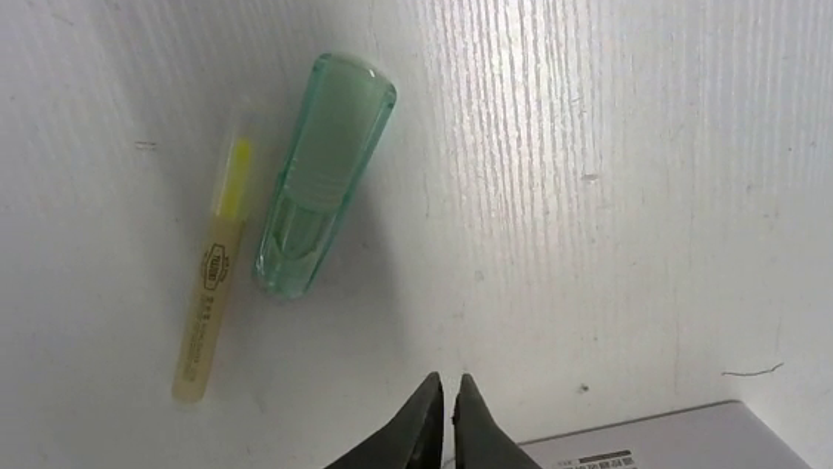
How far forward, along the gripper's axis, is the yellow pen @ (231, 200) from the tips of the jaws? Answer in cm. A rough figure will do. The yellow pen @ (231, 200) is 7 cm ahead.
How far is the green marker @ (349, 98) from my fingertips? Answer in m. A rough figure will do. Approximately 0.10 m.
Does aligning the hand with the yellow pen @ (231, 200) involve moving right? no
